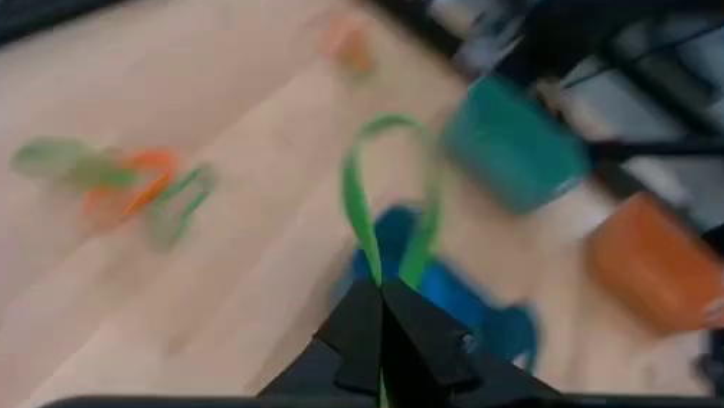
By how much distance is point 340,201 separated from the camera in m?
0.421

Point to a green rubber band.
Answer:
(382,178)

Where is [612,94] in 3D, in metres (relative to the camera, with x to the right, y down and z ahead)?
(0.452, -0.197, 0.878)

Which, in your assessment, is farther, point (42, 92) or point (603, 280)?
point (603, 280)

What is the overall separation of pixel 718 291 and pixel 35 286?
67.2 cm

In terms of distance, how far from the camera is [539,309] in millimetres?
463

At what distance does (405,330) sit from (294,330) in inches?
10.38

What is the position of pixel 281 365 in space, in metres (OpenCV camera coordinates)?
(-0.055, 0.109, 0.307)

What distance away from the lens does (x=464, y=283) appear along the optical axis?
37.9 centimetres

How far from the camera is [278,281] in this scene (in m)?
0.343

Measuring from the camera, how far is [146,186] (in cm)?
33.3

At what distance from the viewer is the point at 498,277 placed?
0.461m

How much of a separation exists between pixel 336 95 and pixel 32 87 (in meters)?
0.276

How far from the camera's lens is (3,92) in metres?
0.321

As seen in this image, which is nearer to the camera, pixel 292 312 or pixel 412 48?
pixel 292 312

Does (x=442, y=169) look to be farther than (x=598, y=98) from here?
No

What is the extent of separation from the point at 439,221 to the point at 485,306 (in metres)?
0.113

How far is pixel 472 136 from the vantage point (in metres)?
0.509
